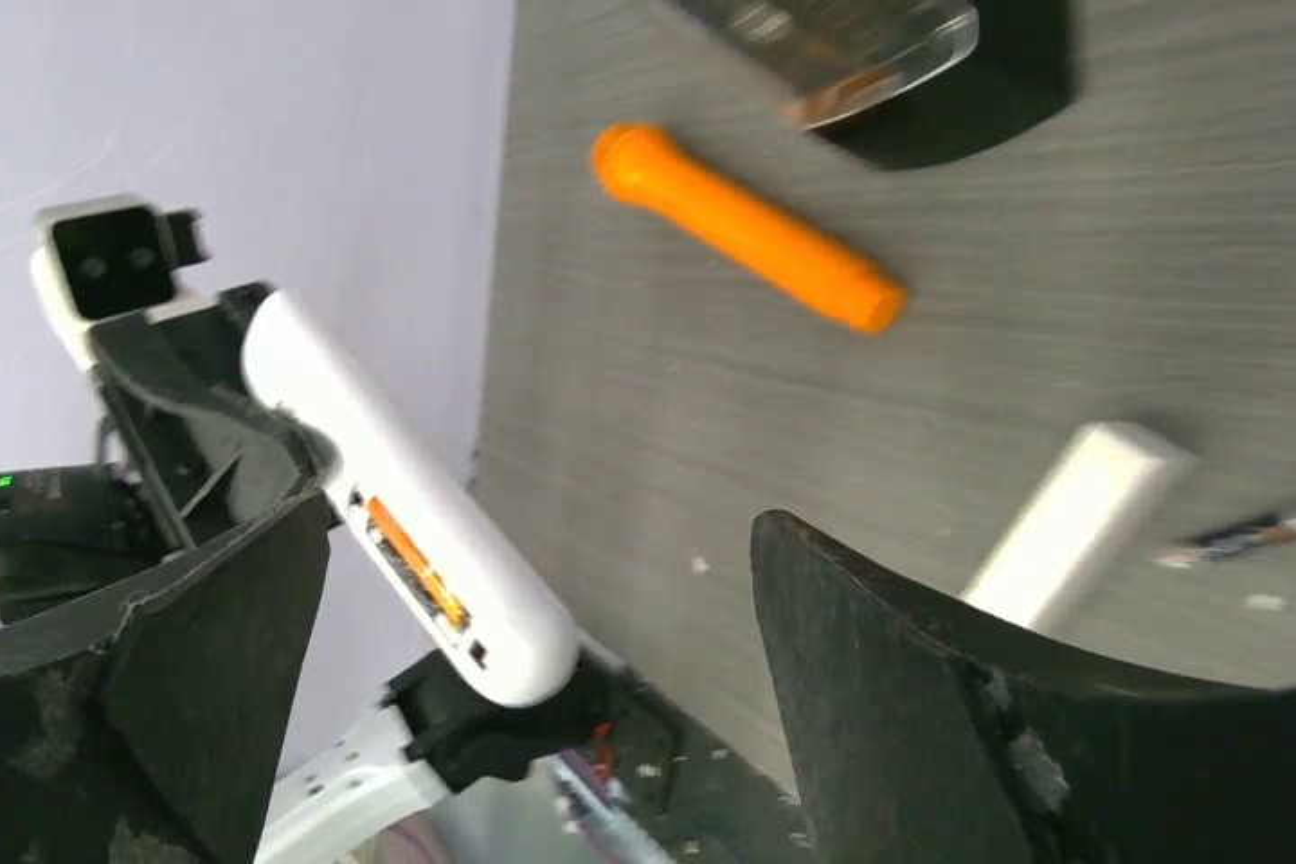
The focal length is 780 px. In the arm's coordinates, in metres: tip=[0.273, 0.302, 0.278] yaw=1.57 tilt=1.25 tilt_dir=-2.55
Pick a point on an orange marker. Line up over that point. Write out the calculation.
Orange marker: at (656, 179)
Going straight down, the gripper lands at: (1124, 494)
Error right in the image ≈ -0.232 m
Error up in the image ≈ 0.176 m
Image right, in the arm's axes = (cos(yaw), sin(yaw)) = (cos(1.57), sin(1.57)) = (0.001, 1.000)
Image up, in the arm's axes = (-sin(yaw), cos(yaw)) = (-1.000, 0.001)
Move = error right × image right + error up × image up = -0.232 × (0.001, 1.000) + 0.176 × (-1.000, 0.001) = (-0.176, -0.232) m
New position = tip + move = (0.273, 0.302) + (-0.176, -0.232) = (0.097, 0.070) m
Length of the move = √((-0.176)² + (-0.232)²) = 0.291 m
Already lined up (within 0.02 m)? 0.291 ≥ 0.02, so no
